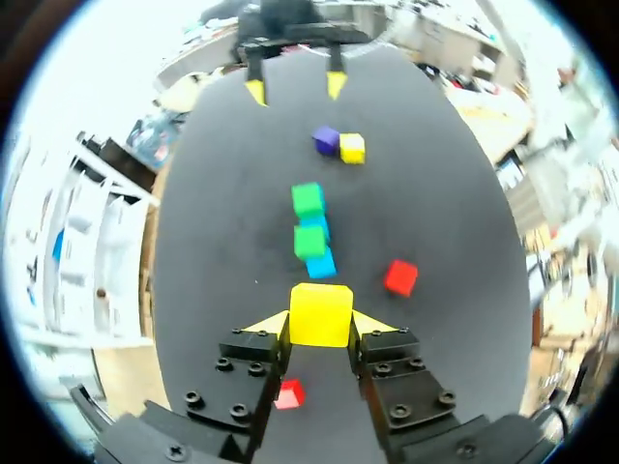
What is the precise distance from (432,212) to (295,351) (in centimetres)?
27.1

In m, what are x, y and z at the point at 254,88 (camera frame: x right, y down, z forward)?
(-0.083, -0.192, 0.203)

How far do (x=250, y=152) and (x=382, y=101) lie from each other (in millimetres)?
286

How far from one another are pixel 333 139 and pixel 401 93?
0.807 feet

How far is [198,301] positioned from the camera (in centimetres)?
26.9

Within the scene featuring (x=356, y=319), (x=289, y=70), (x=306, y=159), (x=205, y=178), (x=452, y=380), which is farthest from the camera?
(x=289, y=70)

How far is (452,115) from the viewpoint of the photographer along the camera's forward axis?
313 mm

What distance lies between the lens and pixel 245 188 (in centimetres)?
31.5

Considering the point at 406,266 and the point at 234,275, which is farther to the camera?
the point at 234,275

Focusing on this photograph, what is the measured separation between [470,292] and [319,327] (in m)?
0.250

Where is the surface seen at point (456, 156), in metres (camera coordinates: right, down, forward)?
(0.248, -0.144, 0.284)

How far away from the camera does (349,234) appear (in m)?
0.270

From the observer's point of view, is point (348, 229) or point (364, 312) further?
point (348, 229)

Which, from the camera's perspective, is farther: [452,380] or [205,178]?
[205,178]

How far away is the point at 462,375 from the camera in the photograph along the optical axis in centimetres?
18.4

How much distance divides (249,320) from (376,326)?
0.725ft

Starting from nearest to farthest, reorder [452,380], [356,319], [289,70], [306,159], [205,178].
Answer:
[356,319], [452,380], [306,159], [205,178], [289,70]

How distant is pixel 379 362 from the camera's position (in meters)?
0.062

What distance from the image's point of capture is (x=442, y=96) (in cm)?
33.4

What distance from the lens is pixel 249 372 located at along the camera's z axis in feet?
0.183

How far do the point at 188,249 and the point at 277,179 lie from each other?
19.5cm

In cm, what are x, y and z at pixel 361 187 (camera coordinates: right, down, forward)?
(6.2, -7.2, 28.8)

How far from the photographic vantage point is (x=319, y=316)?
0.095 metres
